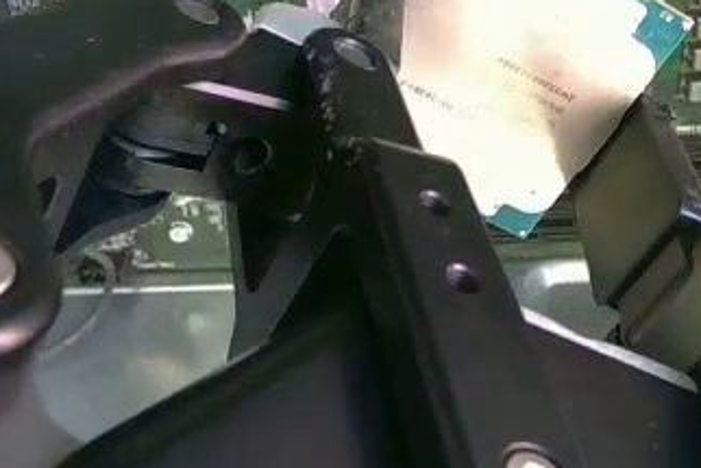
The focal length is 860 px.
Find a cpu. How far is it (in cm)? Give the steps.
Pixel: (527, 66)
Edges: (404, 7), (612, 134)
Apparent span = sqrt((612 - 404)**2 + (134 - 7)**2) = 244 px
True span ~ 4.2 cm
Depth = focal length * true span / apparent span = 860 * 4.2 / 244 = 14.8 cm
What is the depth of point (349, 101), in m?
0.102
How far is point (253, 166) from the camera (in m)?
0.108
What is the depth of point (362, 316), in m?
0.079
